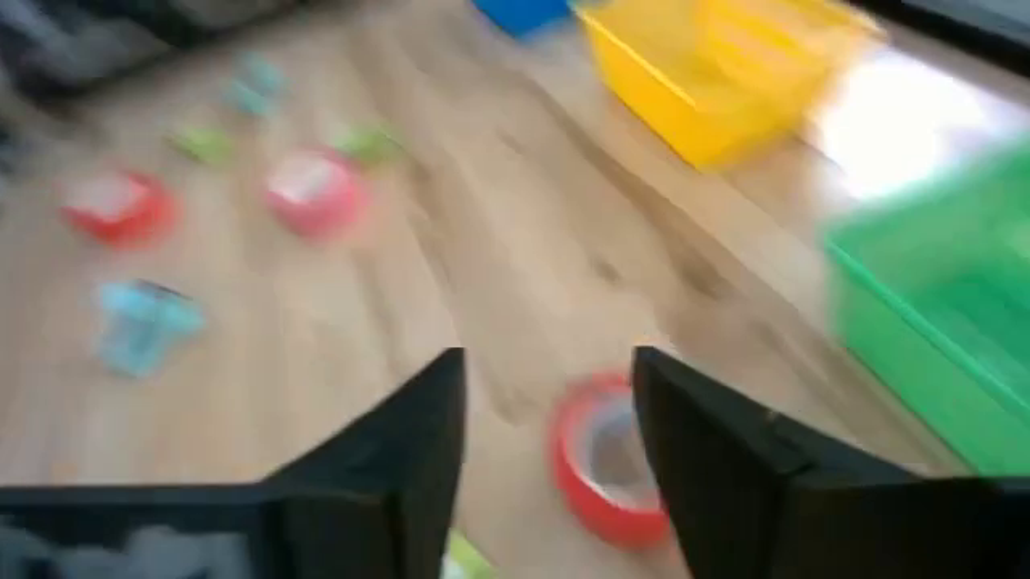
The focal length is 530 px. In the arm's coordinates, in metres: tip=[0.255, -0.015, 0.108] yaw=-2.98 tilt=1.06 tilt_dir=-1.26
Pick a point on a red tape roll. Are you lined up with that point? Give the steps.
Red tape roll: at (628, 523)
Where the gripper would land if it went straight down: (618, 526)
Gap right in the picture: about 0.003 m
Gap up in the picture: about 0.001 m
Picture right, in the arm's axes = (cos(yaw), sin(yaw)) = (cos(-2.98), sin(-2.98)) = (-0.987, -0.161)
Picture up, in the arm's axes = (-sin(yaw), cos(yaw)) = (0.161, -0.987)
Move = gap right * picture right + gap up * picture up = 0.003 * (-0.987, -0.161) + 0.001 * (0.161, -0.987) = (-0.003, -0.001) m
Goal = tip + move = (0.255, -0.015) + (-0.003, -0.001) = (0.252, -0.016) m
Distance to move = sqrt((-0.003)^2 + (-0.001)^2) = 0.003 m
Lined up (within 0.02 m)? 0.003 < 0.02, so yes
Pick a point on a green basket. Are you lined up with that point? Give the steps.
Green basket: at (927, 251)
Where the gripper would land if it went straight down: (618, 526)
Gap right in the picture: about 0.146 m
Gap up in the picture: about 0.100 m
Picture right, in the arm's axes = (cos(yaw), sin(yaw)) = (cos(-2.98), sin(-2.98)) = (-0.987, -0.161)
Picture up, in the arm's axes = (-sin(yaw), cos(yaw)) = (0.161, -0.987)
Move = gap right * picture right + gap up * picture up = 0.146 * (-0.987, -0.161) + 0.100 * (0.161, -0.987) = (-0.128, -0.122) m
Goal = tip + move = (0.255, -0.015) + (-0.128, -0.122) = (0.127, -0.137) m
Distance to move = sqrt((-0.128)^2 + (-0.122)^2) = 0.177 m
Lined up (within 0.02 m)? 0.177 >= 0.02, so no
